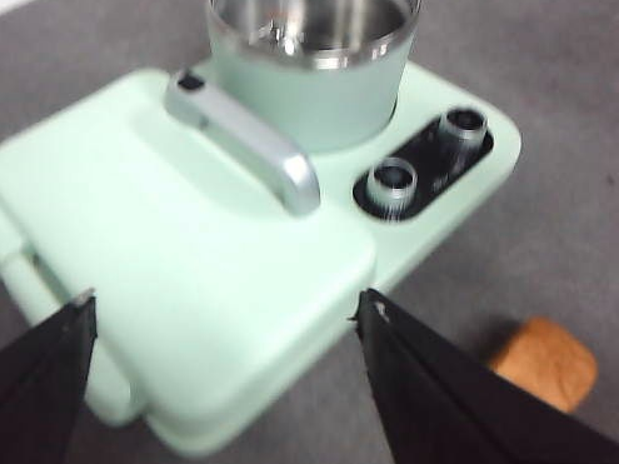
Q: the move, not forward, that aims the claw at the lid, in m? Leave out the unit. Count right and down as positive.
A: (0.059, -0.042)
Q: Distance from the jaw tips to the lid along the approach axis, in m? Leave out the unit.
A: 0.331
